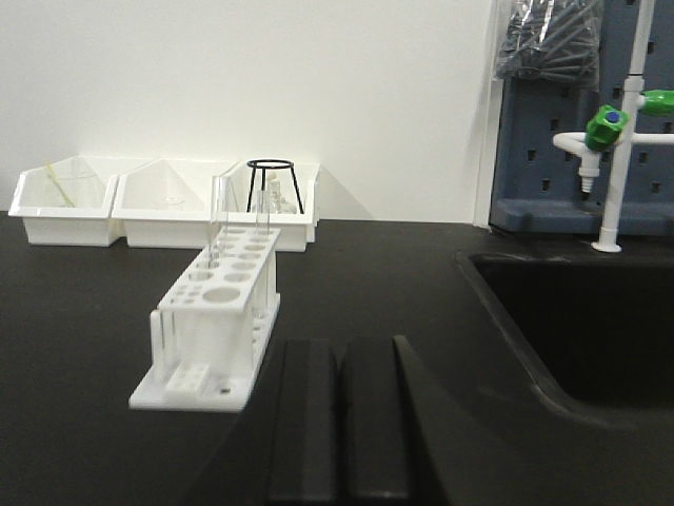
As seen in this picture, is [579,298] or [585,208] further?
[585,208]

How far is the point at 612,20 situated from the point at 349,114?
475mm

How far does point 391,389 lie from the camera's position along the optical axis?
97 mm

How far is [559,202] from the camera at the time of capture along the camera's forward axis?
994mm

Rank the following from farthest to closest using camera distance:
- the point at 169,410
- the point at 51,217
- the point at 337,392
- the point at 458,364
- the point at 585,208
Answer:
the point at 585,208 > the point at 51,217 > the point at 458,364 > the point at 169,410 > the point at 337,392

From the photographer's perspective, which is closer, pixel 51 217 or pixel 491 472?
pixel 491 472

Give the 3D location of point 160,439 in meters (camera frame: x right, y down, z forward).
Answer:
(-0.135, 0.155, 0.405)

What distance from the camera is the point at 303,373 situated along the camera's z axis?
0.10m

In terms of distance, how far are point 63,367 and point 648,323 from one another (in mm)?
755

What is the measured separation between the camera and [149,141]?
1.01 meters

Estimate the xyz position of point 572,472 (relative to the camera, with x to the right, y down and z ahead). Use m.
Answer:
(0.170, 0.170, 0.380)

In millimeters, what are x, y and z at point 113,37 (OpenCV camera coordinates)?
(-405, -363, 957)

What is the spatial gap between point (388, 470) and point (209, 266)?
0.45 meters

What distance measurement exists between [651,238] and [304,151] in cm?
64.8

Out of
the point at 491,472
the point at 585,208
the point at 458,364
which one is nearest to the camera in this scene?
the point at 491,472

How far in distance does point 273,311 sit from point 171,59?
23.44 inches

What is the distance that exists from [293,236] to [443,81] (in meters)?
0.42

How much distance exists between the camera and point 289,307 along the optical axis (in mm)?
643

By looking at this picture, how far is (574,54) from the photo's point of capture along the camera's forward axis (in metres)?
0.87

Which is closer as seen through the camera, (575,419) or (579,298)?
(575,419)

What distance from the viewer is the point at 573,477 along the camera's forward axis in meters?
0.38

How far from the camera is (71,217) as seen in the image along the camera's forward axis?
0.81 m

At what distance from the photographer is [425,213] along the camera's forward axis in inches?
41.08
